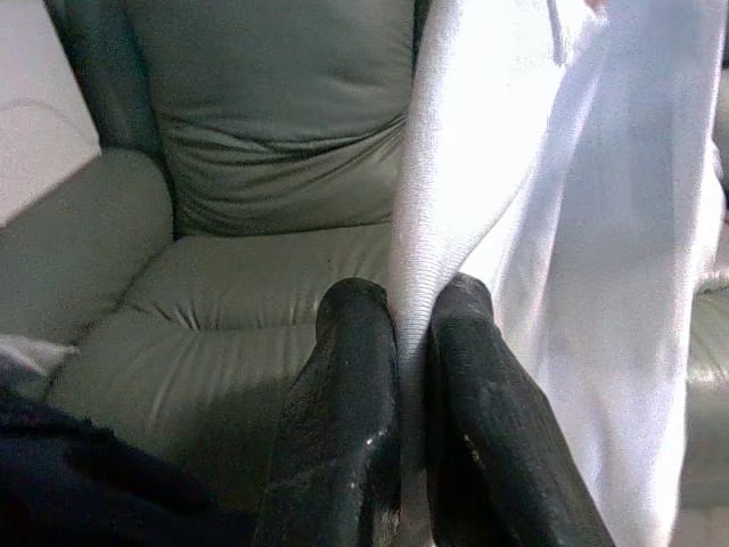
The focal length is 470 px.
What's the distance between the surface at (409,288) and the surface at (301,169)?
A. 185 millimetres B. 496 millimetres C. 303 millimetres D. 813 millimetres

D. 813 millimetres

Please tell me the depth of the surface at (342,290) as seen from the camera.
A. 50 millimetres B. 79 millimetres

B. 79 millimetres

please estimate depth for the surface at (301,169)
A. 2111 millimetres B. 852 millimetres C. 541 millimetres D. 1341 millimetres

B. 852 millimetres

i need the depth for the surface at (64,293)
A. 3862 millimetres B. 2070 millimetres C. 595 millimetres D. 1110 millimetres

C. 595 millimetres

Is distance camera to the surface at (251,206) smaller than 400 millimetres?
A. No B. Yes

A. No

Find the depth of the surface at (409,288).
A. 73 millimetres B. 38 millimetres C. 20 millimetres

A. 73 millimetres

